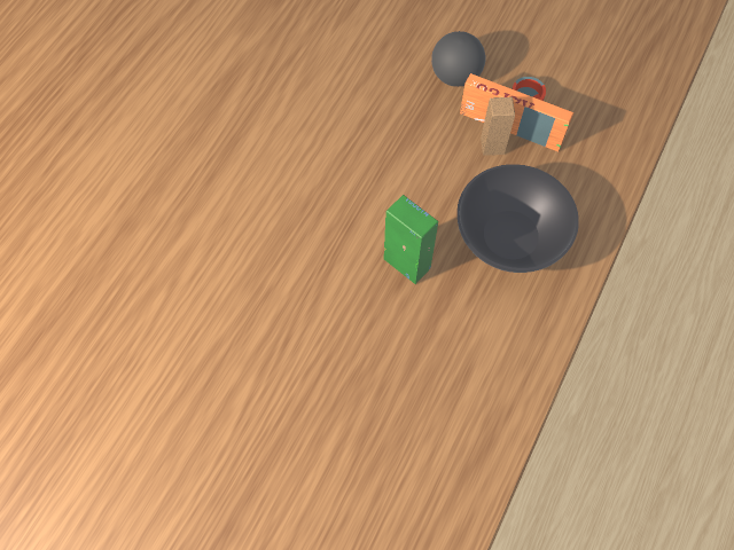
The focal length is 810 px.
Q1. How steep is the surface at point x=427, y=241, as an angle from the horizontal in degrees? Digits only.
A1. 89

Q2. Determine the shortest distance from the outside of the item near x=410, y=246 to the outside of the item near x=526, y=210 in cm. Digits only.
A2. 2.7

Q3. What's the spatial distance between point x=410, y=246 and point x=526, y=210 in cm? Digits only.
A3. 13.4

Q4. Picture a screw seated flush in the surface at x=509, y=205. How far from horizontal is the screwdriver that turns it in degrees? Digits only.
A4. 53

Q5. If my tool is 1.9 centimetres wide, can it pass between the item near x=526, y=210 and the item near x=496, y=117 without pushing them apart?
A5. yes

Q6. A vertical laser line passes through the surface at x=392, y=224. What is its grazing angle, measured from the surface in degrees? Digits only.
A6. 1

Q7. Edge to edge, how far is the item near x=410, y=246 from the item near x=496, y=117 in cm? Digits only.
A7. 12.1

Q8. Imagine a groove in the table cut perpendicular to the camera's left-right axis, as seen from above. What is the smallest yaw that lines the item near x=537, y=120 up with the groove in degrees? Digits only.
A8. 64

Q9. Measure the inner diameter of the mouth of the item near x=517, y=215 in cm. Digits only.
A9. 9.7

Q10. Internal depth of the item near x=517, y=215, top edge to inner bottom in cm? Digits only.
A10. 3.4

